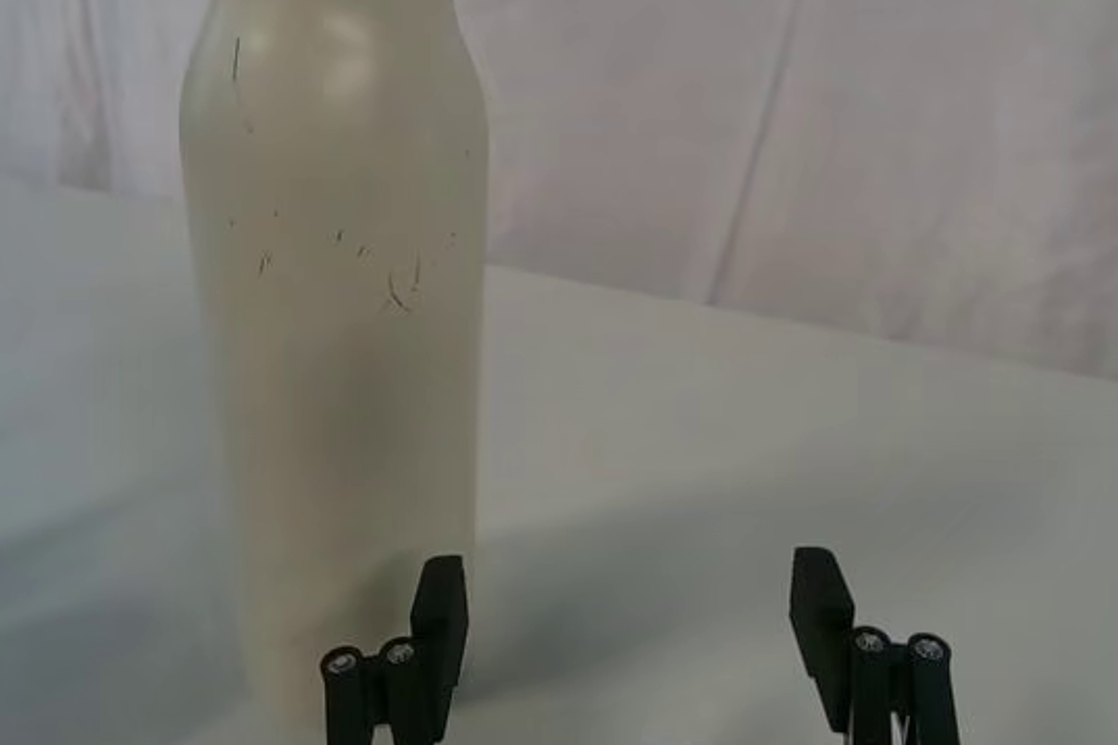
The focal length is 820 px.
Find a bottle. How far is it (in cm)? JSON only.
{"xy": [334, 152], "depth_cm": 15.7}
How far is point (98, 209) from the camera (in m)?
0.61
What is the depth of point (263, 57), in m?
0.15
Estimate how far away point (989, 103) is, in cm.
48.4
